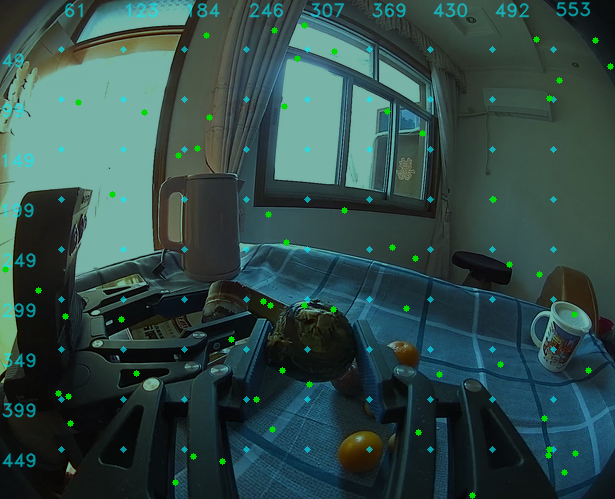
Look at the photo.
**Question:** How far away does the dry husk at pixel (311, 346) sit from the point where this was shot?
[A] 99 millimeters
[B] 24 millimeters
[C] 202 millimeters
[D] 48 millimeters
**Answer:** A

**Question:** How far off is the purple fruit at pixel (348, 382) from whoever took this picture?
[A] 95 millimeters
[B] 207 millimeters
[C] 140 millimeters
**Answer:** B

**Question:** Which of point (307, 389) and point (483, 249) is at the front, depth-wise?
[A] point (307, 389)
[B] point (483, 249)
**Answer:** A

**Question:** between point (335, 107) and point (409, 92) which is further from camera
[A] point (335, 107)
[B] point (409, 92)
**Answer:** B

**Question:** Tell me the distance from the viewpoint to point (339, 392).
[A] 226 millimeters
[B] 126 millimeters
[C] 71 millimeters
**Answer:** A

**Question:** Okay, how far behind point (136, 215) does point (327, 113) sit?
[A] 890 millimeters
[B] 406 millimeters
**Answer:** B

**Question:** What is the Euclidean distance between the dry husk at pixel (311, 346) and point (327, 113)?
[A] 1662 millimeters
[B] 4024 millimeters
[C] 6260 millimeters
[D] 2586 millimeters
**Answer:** A

